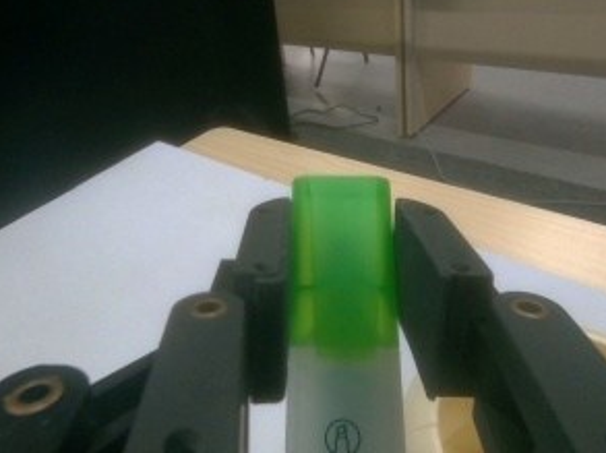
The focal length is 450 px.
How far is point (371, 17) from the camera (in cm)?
164.4
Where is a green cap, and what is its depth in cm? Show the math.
Position in the image: (342, 292)
Endpoints: (343, 176), (343, 356)
Size in pixels = 356 − 176 = 180 px
Physical size ≈ 3.8 cm
Distance = focal length × physical size ÷ size in pixels = 450 × 3.8 ÷ 180 = 9.5 cm
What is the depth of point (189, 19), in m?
1.209
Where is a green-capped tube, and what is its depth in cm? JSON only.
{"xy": [342, 385], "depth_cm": 8.6}
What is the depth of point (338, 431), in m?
0.084
